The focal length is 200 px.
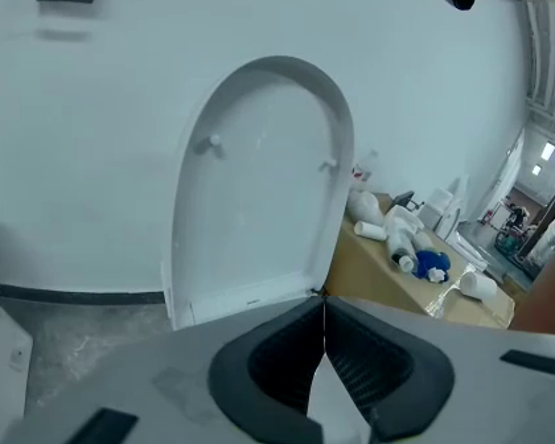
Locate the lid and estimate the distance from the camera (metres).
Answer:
[264,194], 0.406 metres

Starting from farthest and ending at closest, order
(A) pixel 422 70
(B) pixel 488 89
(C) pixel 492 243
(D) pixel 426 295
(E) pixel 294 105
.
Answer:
(C) pixel 492 243, (B) pixel 488 89, (A) pixel 422 70, (D) pixel 426 295, (E) pixel 294 105

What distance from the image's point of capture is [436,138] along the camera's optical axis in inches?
34.04

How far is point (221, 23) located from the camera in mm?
351

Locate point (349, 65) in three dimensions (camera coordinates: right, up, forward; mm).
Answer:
(215, 506, 501)

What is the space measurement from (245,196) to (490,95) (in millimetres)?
1911

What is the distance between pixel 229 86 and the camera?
25.5 centimetres

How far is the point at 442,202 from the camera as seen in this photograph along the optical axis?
2.865 ft

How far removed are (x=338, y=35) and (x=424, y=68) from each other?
48.0 centimetres

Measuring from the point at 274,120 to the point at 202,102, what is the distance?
0.14 m

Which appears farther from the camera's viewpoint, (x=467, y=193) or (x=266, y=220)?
(x=467, y=193)

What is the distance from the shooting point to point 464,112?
815mm

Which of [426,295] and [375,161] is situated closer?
[426,295]

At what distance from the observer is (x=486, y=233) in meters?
2.50

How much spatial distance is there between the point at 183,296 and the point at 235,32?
620 mm

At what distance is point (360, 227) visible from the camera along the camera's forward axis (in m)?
0.54

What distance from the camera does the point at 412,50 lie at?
1.635 ft

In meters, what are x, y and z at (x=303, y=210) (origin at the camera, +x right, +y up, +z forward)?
(0.061, 0.027, 0.475)
